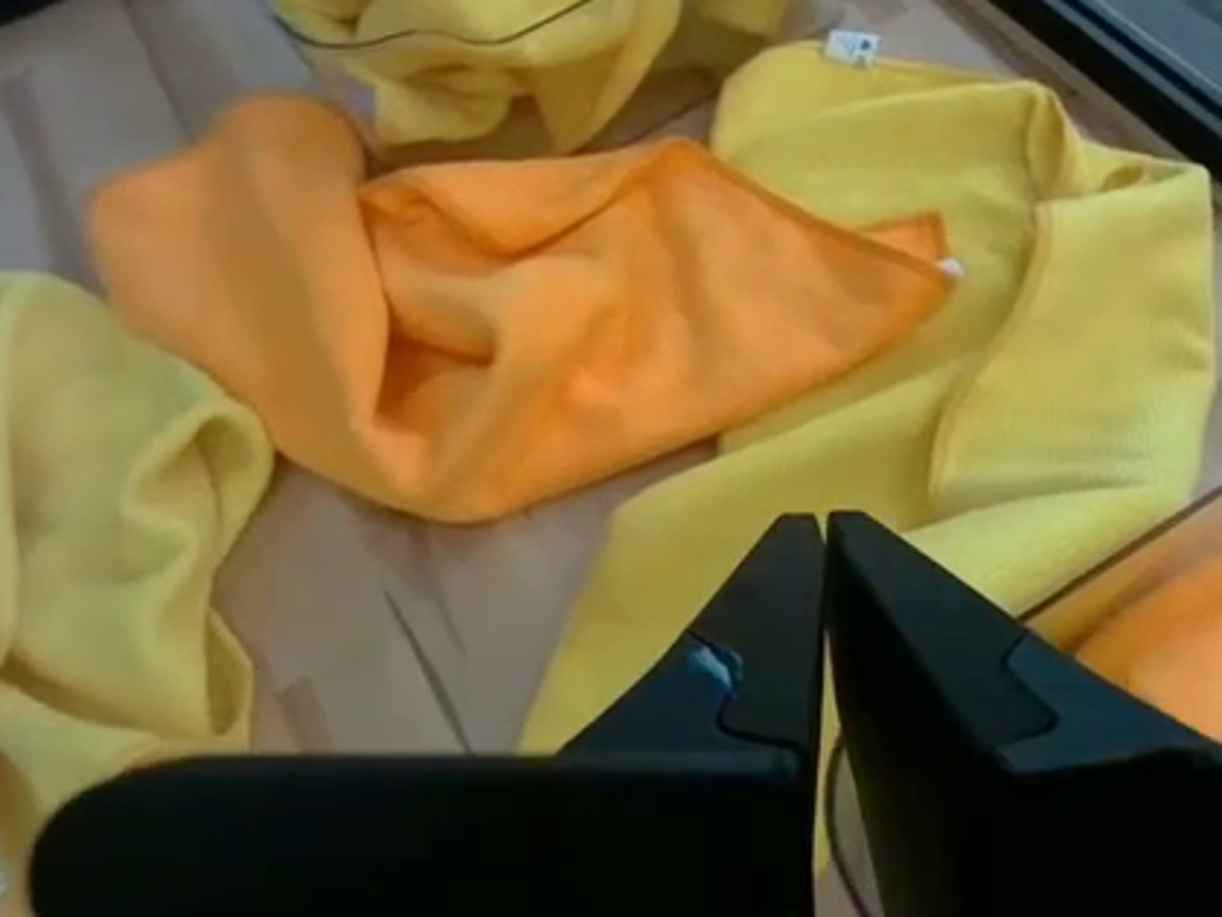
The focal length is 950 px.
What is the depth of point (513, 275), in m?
0.334
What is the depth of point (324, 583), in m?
0.324
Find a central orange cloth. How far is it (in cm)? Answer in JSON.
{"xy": [510, 307], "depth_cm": 31.7}
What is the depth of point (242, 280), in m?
0.345
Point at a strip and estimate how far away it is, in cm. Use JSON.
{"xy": [1048, 321], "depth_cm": 31.6}
